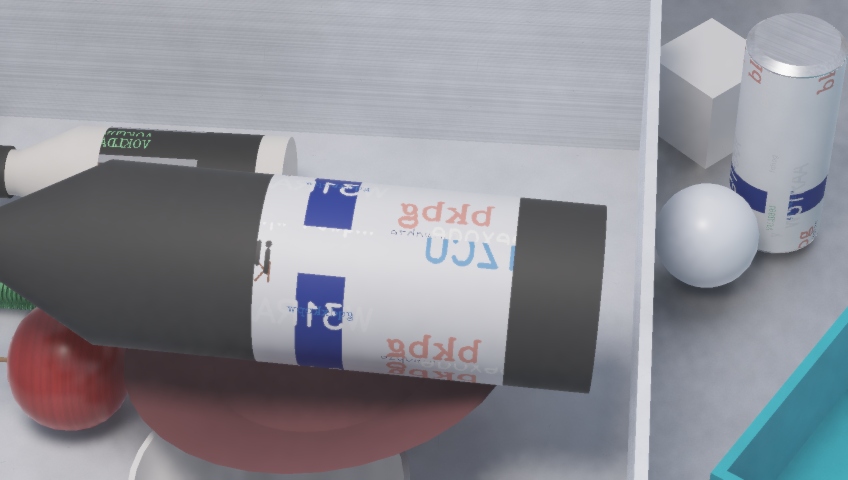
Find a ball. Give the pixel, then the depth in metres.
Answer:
[706, 235], 1.054 metres

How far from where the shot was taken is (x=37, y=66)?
3.860 ft

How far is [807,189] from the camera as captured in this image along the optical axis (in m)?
1.077

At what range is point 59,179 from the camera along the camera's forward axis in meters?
1.096

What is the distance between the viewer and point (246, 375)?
984mm

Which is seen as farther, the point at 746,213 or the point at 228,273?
the point at 746,213

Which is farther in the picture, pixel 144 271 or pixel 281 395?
pixel 281 395

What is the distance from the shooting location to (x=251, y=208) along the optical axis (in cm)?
89.5

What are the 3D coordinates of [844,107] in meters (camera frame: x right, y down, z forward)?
(0.255, -0.080, 1.203)

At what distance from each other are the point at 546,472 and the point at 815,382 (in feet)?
0.462

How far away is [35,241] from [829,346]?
0.385 meters

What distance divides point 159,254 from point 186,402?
0.103 m

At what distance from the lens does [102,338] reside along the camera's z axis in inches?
35.97

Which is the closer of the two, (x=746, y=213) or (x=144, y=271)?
(x=144, y=271)

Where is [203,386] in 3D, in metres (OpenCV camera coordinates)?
(-0.109, 0.072, 0.977)

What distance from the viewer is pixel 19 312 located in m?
1.085

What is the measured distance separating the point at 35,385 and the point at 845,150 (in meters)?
0.499

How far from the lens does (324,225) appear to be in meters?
0.890
